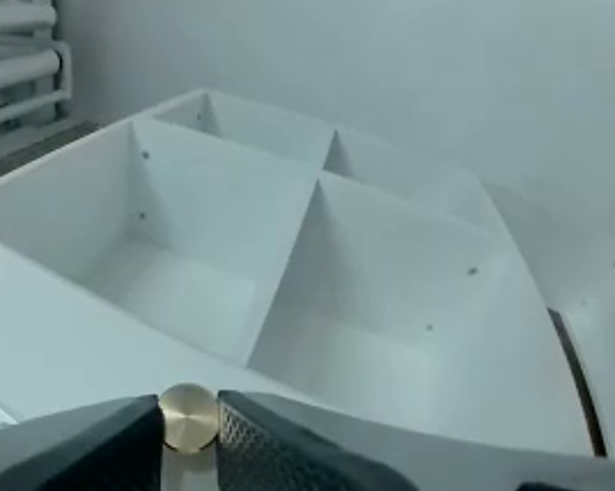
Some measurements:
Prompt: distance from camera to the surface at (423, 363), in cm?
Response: 62.7 cm

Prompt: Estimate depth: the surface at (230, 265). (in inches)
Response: 24.7 in

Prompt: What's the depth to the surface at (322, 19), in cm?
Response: 90.6 cm

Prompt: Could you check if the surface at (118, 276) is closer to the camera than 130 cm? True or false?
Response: True

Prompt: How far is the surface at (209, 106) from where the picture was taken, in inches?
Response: 29.9 in

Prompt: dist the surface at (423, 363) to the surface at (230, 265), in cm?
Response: 38.9 cm

